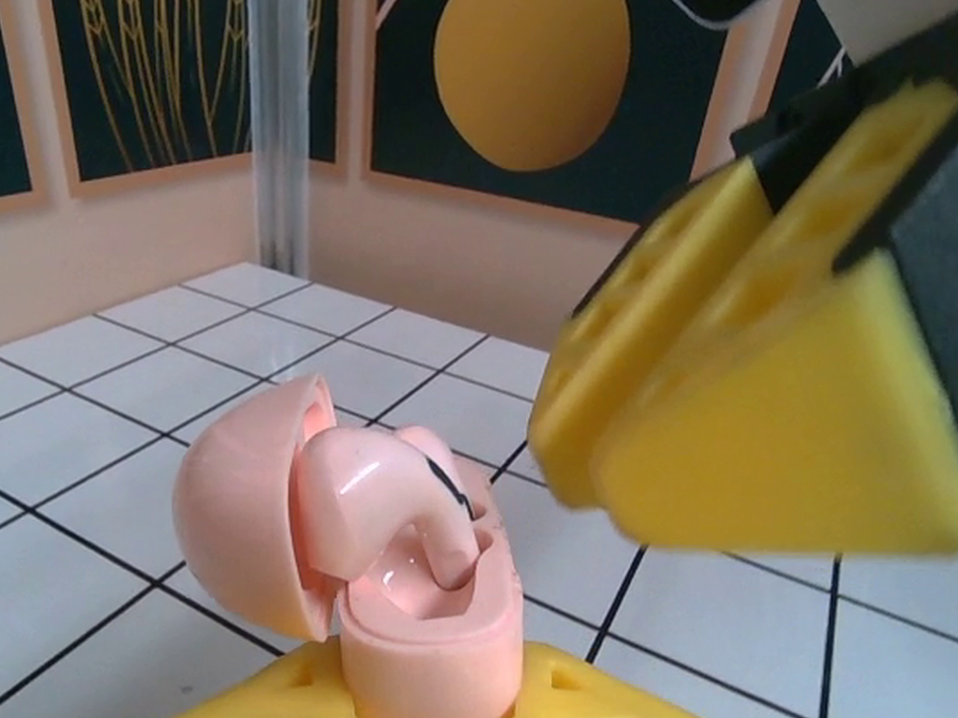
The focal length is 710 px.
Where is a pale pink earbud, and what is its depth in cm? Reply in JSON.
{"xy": [369, 484], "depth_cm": 7.1}
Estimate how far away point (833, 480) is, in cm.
7.6
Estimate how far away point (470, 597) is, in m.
0.078
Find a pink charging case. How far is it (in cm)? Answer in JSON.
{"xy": [310, 516], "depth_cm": 6.9}
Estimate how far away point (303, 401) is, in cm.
8.2
